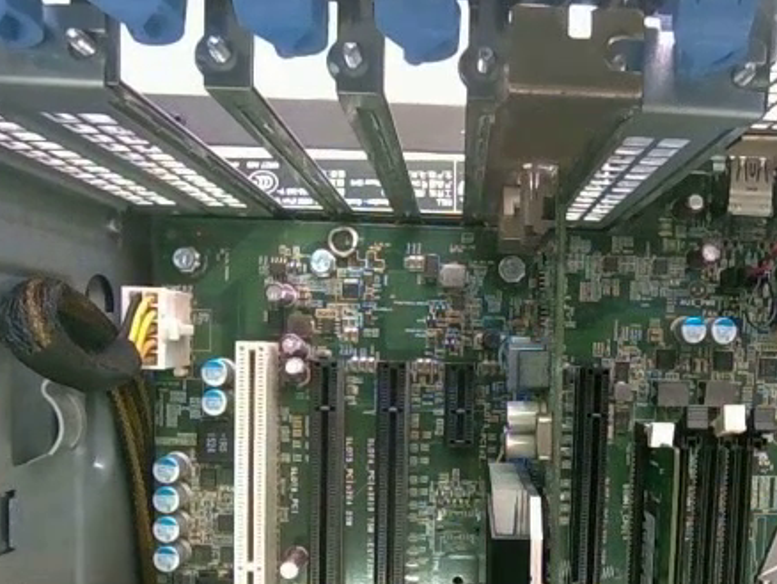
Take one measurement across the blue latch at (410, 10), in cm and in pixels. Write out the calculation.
True size: about 1.2 cm
Edges: (373, 12), (458, 9)
Size in pixels = sqrt((458 - 373)^2 + (12 - 9)^2) = 85 px
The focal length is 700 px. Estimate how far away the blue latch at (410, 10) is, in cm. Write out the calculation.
Depth = focal length * true size / size in pixels = 700 * 1.2 / 85 = 9.9 cm
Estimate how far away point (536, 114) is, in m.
0.114
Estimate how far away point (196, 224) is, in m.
0.213
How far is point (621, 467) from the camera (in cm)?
22.2
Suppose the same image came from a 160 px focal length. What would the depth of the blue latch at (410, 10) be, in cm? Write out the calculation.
Depth = focal length * true size / size in pixels = 160 * 1.2 / 85 = 2.3 cm
